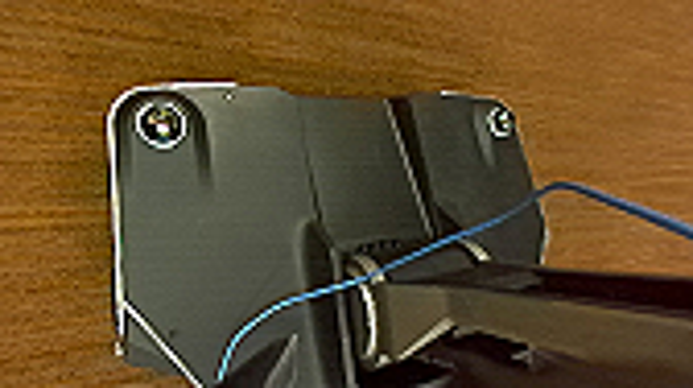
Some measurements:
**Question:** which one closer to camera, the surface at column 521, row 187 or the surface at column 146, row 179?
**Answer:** The surface at column 146, row 179 sits closer.

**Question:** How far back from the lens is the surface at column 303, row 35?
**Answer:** Looks like 80.0 cm.

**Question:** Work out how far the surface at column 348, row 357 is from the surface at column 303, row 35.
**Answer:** Just about 65.7 cm.

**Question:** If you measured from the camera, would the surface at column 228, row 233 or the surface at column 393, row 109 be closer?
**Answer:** I'd say the surface at column 228, row 233.

